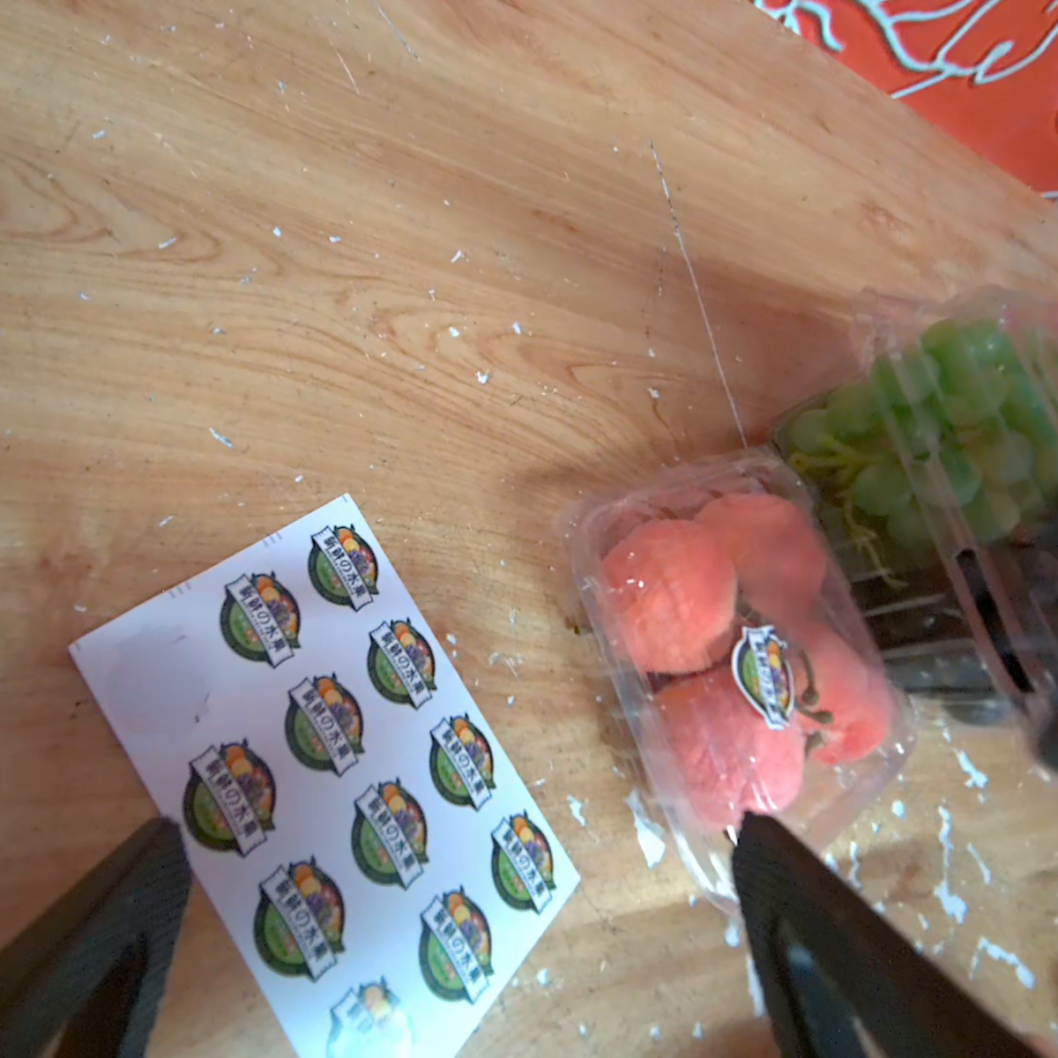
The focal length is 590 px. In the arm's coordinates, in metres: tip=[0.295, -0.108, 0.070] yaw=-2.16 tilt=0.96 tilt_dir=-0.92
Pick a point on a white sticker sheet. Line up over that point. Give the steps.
White sticker sheet: at (330, 761)
Spot straight below the gripper: (356, 828)
Offset right in the picture ≈ -0.008 m
Offset up in the picture ≈ 0.014 m
Picture right, in the arm's axes = (cos(yaw), sin(yaw)) = (cos(-2.16), sin(-2.16)) = (-0.556, -0.831)
Picture up, in the arm's axes = (-sin(yaw), cos(yaw)) = (0.831, -0.556)
Move = offset right × picture right + offset up × picture up = -0.008 × (-0.556, -0.831) + 0.014 × (0.831, -0.556) = (0.016, -0.001) m
Goal = tip + move = (0.295, -0.108) + (0.016, -0.001) = (0.311, -0.109) m
Distance to move = √(0.016² + (-0.001)²) = 0.016 m
Lined up before the move (within 0.02 m)? 0.016 < 0.02, so yes
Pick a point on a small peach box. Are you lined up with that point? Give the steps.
Small peach box: at (696, 587)
Spot straight below the gripper: (356, 828)
Offset right in the picture ≈ 0.090 m
Offset up in the picture ≈ 0.059 m
Picture right, in the arm's axes = (cos(yaw), sin(yaw)) = (cos(-2.16), sin(-2.16)) = (-0.556, -0.831)
Picture up, in the arm's axes = (-sin(yaw), cos(yaw)) = (0.831, -0.556)
Move = offset right × picture right + offset up × picture up = 0.090 × (-0.556, -0.831) + 0.059 × (0.831, -0.556) = (-0.001, -0.108) m
Goal = tip + move = (0.295, -0.108) + (-0.001, -0.108) = (0.294, -0.216) m
Distance to move = √((-0.001)² + (-0.108)²) = 0.108 m
Lined up (within 0.02 m)? 0.108 ≥ 0.02, so no
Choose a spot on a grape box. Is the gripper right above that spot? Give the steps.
Grape box: at (953, 448)
Spot straight below the gripper: (356, 828)
Offset right in the picture ≈ 0.185 m
Offset up in the picture ≈ 0.108 m
Picture right, in the arm's axes = (cos(yaw), sin(yaw)) = (cos(-2.16), sin(-2.16)) = (-0.556, -0.831)
Picture up, in the arm's axes = (-sin(yaw), cos(yaw)) = (0.831, -0.556)
Move = offset right × picture right + offset up × picture up = 0.185 × (-0.556, -0.831) + 0.108 × (0.831, -0.556) = (-0.013, -0.214) m
Goal = tip + move = (0.295, -0.108) + (-0.013, -0.214) = (0.282, -0.322) m
Distance to move = √((-0.013)² + (-0.214)²) = 0.214 m
Lined up (within 0.02 m)? 0.214 ≥ 0.02, so no
